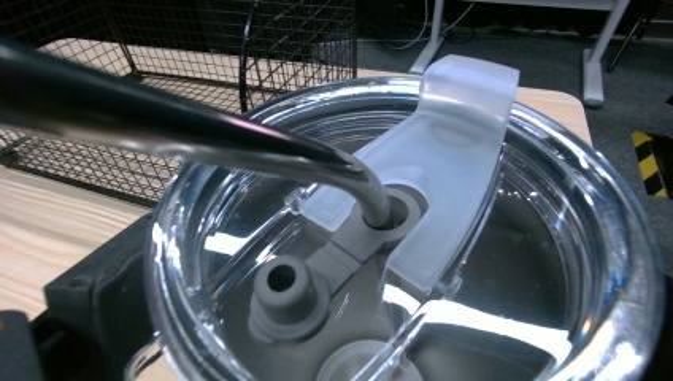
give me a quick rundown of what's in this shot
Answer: A close view of a tumbler with a clear lid and a shiny straw, with a black wire basket on a light wood-look table behind it.
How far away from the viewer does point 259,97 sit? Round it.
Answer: 0.40 meters
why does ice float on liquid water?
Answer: Ice is less dense than liquid water, so it floats.
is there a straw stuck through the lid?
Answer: Yes, a straw goes into the hole in the lid.
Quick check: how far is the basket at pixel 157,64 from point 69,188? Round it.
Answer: 0.25 meters
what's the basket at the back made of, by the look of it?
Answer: Black metal wire
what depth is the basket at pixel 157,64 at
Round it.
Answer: 0.49 meters
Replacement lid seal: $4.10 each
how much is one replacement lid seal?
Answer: $4.10
